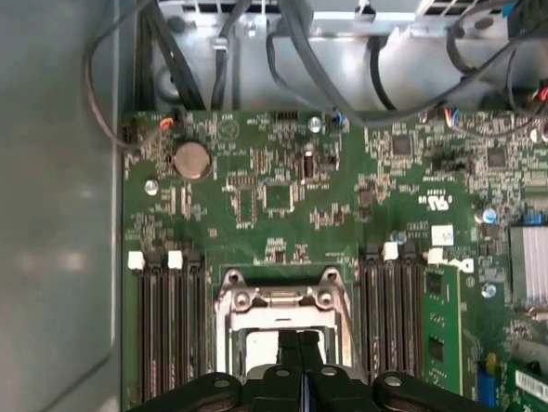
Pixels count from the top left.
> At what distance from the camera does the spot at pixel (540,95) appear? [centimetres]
21.6 cm
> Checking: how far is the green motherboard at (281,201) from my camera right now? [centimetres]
21.3 cm
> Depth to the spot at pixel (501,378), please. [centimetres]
19.4 cm
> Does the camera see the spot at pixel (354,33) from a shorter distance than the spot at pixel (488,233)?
yes
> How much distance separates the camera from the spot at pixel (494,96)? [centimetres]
23.3 cm
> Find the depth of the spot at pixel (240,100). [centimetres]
23.2 cm
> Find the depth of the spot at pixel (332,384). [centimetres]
10.5 cm
